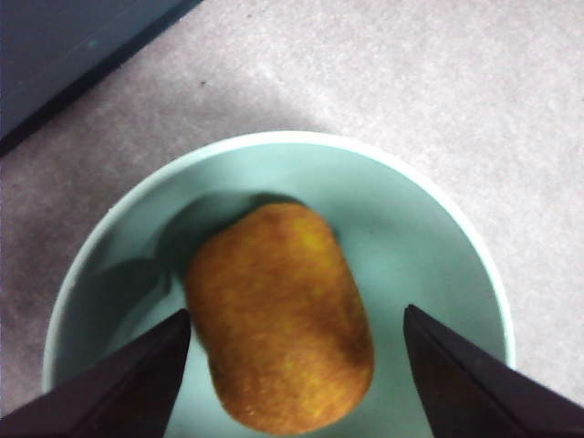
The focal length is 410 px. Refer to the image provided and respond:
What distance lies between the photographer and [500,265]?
182 millimetres

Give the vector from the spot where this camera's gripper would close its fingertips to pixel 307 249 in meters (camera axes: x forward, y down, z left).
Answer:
(0.000, -0.021, -0.002)

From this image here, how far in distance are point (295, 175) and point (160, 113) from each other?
6.5 cm

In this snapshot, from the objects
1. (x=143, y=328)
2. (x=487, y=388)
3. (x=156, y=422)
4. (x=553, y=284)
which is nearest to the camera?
(x=487, y=388)

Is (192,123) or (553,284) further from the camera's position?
(553,284)

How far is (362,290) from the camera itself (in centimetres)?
16.5

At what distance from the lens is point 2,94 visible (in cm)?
14.4

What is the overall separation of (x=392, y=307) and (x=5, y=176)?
14.7cm

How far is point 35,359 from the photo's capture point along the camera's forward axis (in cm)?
14.3

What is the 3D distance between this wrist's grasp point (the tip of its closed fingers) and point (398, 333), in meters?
0.049

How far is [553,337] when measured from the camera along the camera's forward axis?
185 millimetres

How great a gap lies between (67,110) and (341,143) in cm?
10.6

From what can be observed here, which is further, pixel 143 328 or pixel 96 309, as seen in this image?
pixel 143 328

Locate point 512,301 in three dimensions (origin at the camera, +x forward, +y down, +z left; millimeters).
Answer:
(182, 36, -93)

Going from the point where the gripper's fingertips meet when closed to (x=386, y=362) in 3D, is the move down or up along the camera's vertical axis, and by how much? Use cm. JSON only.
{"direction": "down", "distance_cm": 2.3}

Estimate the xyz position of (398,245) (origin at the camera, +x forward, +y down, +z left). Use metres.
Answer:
(0.143, 0.009, -0.034)

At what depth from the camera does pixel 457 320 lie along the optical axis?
132 millimetres

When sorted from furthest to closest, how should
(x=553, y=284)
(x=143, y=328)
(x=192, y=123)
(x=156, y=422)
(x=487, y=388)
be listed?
(x=553, y=284) > (x=192, y=123) > (x=143, y=328) > (x=156, y=422) > (x=487, y=388)

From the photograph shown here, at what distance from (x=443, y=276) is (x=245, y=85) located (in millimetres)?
105

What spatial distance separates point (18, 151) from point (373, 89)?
0.139m

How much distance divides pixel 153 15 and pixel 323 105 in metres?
0.073

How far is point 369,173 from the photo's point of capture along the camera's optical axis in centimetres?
12.3

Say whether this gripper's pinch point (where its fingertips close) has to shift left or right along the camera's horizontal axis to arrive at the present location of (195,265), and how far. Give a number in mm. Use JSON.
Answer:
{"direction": "left", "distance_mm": 33}

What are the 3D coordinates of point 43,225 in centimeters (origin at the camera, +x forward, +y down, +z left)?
(14.8, 0.2, 9.1)

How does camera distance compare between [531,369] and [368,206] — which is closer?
[368,206]

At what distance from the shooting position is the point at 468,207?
0.597 feet

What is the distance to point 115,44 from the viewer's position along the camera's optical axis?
6.01 inches
